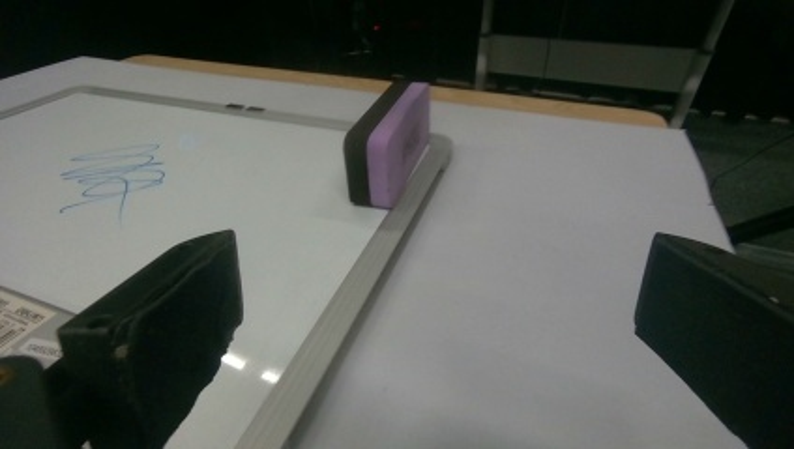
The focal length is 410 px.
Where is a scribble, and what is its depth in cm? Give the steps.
Position in the image: (122, 171)
Edge pixels: (77, 182), (161, 182)
Size in pixels = 161 - 77 = 84 px
Real size ≈ 6.6 cm
Depth = focal length * real size / size in pixels = 410 * 6.6 / 84 = 32.2 cm
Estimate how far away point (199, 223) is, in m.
0.261
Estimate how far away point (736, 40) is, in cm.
150.4
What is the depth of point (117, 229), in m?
0.259
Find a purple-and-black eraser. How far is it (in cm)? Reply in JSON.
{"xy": [386, 137], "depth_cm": 24.2}
